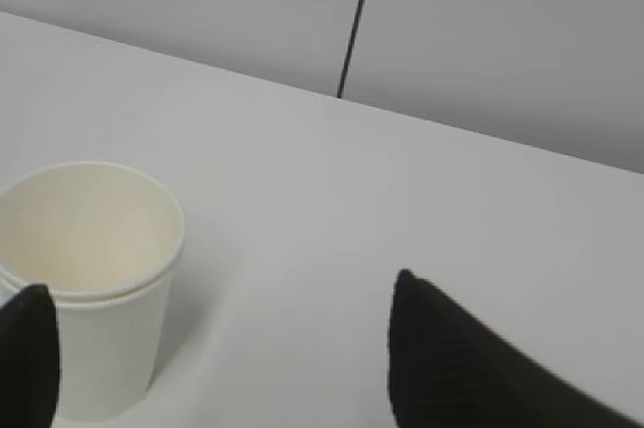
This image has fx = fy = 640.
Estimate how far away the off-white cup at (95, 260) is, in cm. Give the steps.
Physical span ~ 9.4 cm
Endpoints: (50, 167), (150, 373)
Apparent span = sqrt((150 - 50)**2 + (373 - 167)**2) = 229 px
Depth = focal length * physical span / apparent span = 640 * 9.4 / 229 = 26.3 cm
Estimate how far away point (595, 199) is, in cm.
44.2
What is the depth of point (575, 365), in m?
0.319
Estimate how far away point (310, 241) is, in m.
0.378
